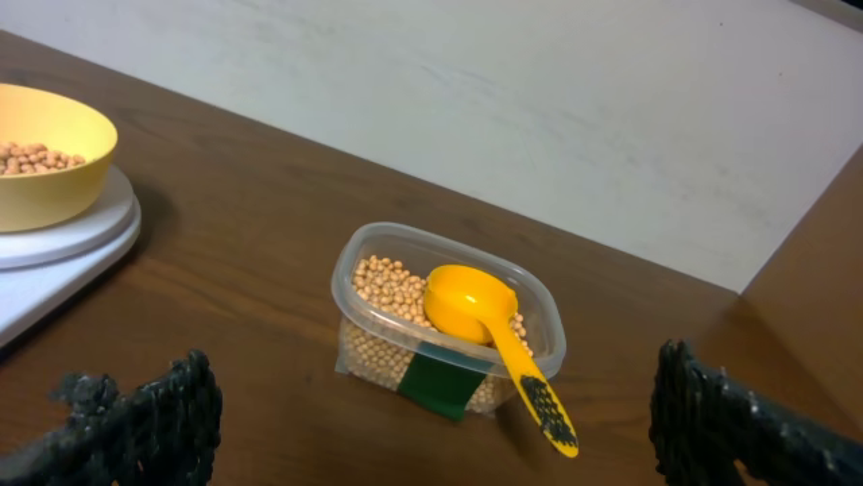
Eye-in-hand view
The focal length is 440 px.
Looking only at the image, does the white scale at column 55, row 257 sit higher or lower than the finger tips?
higher

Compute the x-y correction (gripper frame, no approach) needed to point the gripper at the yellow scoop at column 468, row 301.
2.8 cm right and 9.6 cm down

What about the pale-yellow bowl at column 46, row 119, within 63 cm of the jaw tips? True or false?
true

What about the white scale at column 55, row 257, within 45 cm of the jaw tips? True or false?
true

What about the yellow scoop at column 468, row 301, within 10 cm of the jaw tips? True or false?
false

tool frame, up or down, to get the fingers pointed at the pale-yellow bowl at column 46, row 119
up

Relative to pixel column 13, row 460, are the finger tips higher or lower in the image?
higher

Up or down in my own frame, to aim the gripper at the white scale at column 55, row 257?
down

